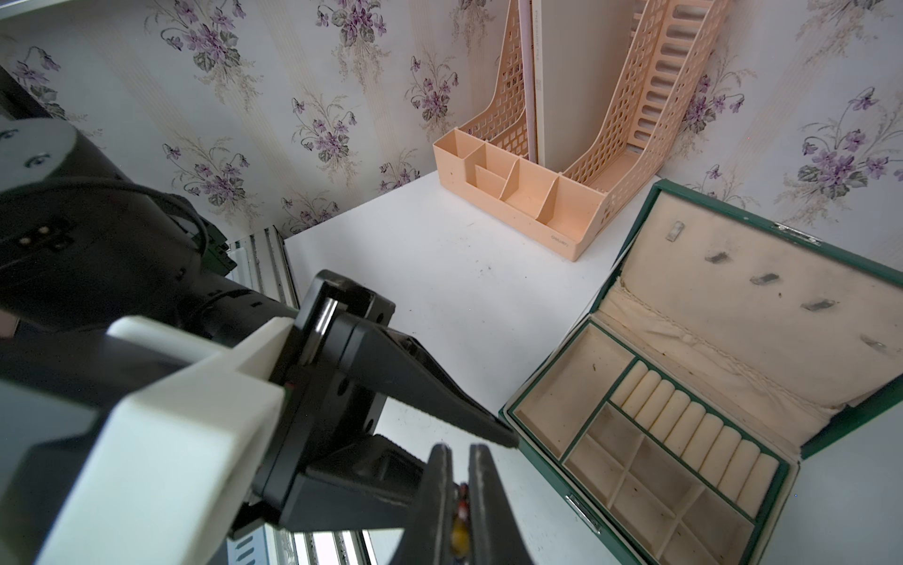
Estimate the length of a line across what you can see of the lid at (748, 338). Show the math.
Actual size ≈ 17.7 cm
Edges: (716, 403), (801, 233)
Size in the image = √((801 - 716)² + (403 - 233)²) = 190 px
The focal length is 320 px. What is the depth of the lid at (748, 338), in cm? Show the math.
Depth = focal length · actual size / size in the image = 320 · 17.7 / 190 = 29.8 cm
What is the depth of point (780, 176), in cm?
49.6
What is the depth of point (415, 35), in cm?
58.3
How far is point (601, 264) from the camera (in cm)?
52.4
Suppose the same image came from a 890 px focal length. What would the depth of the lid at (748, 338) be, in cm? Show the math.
Depth = focal length · actual size / size in the image = 890 · 17.7 / 190 = 82.9 cm
